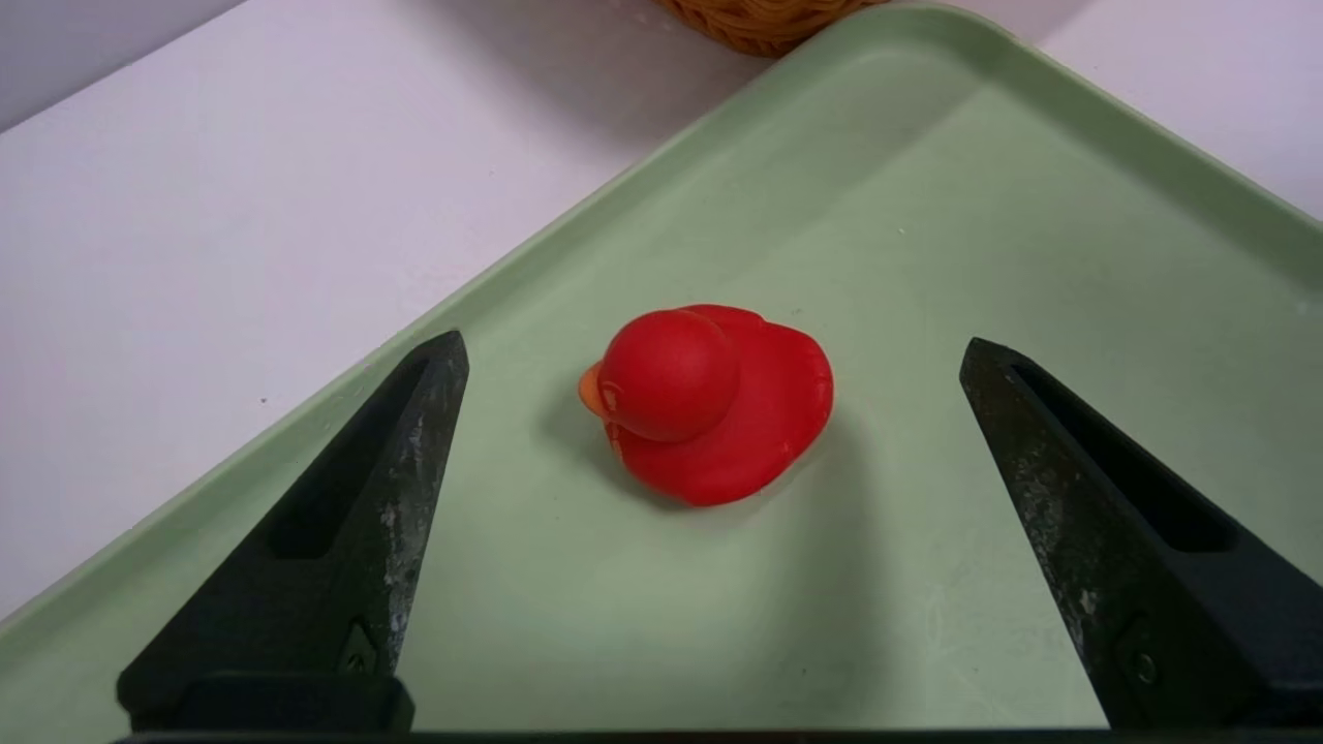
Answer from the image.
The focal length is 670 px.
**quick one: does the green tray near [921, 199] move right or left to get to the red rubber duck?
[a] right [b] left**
b

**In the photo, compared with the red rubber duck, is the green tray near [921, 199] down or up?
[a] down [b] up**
b

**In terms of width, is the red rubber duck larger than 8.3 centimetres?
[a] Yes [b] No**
b

